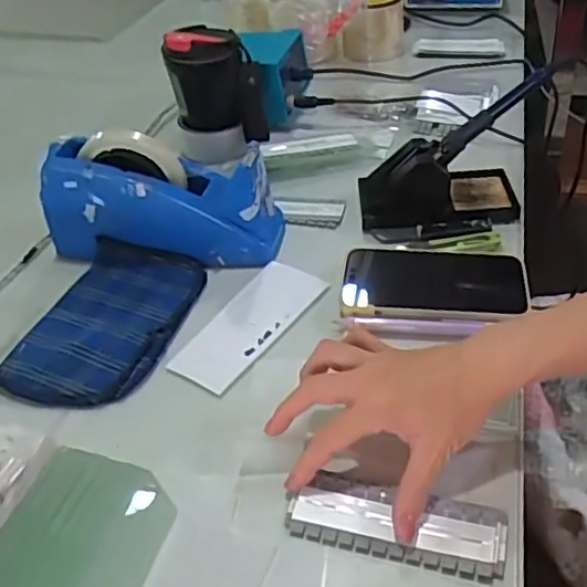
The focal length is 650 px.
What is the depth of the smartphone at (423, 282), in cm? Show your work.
Edge pixels: (342, 282), (526, 285)
Real size across the line of sight ≈ 16.1 cm
Apparent size = √((526 - 342)² + (285 - 282)²) = 184 px
Depth = focal length × real size / apparent size = 650 × 16.1 / 184 = 56.9 cm
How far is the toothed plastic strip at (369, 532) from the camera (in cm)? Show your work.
Edge pixels: (290, 498), (505, 550)
Real size across the line of sight ≈ 13.9 cm
Apparent size = √((505 - 290)² + (550 - 498)²) = 221 px
Depth = focal length × real size / apparent size = 650 × 13.9 / 221 = 40.9 cm
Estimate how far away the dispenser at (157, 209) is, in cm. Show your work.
Edge pixels: (40, 201), (282, 212)
Real size across the line of sight ≈ 22.7 cm
Apparent size = √((282 - 40)² + (212 - 201)²) = 242 px
Depth = focal length × real size / apparent size = 650 × 22.7 / 242 = 61.0 cm
